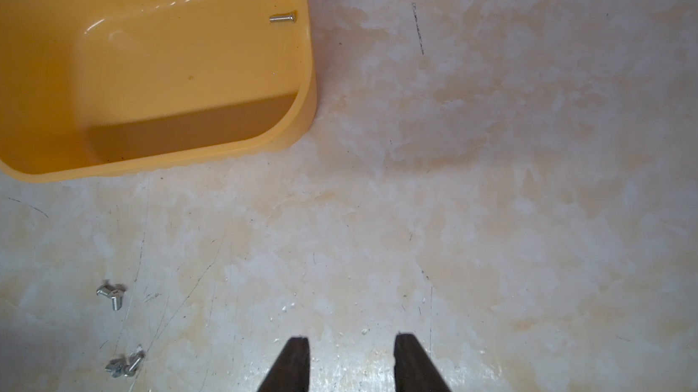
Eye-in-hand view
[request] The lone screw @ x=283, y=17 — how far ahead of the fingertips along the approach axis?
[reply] 222 mm
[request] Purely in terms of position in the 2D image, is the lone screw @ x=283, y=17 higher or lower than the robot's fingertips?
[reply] Higher
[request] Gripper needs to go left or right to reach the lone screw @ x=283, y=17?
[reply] Left
